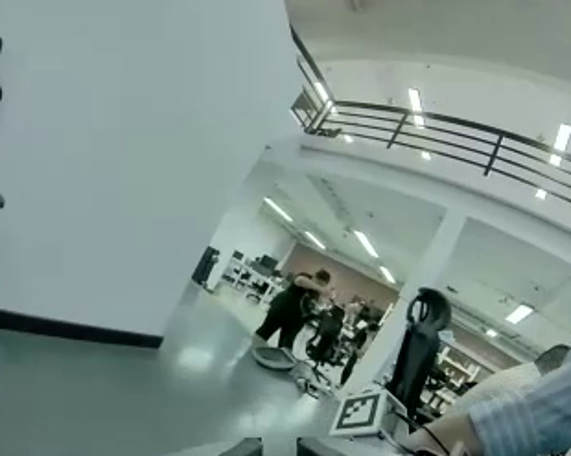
range to the surface at (293, 122): 4.37 m
estimated depth of the surface at (35, 285): 1.11 m
range to the surface at (396, 319): 2.56 m
estimated 3D distance, the surface at (514, 236) to the surface at (35, 285): 3.75 m
